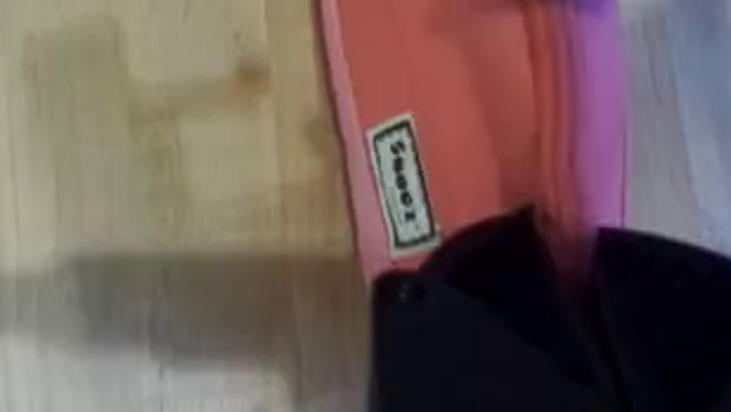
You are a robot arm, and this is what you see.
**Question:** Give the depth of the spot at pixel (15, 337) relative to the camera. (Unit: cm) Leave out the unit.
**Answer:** 25.7

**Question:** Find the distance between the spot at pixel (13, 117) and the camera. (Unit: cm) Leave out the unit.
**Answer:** 26.9

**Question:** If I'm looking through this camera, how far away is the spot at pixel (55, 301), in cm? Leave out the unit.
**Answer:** 26.0

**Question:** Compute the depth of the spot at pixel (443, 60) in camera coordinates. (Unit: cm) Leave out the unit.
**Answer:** 20.9

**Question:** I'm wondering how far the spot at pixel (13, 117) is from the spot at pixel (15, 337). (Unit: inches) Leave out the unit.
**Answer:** 2.7

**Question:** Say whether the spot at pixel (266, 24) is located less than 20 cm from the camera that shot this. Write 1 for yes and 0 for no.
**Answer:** 0

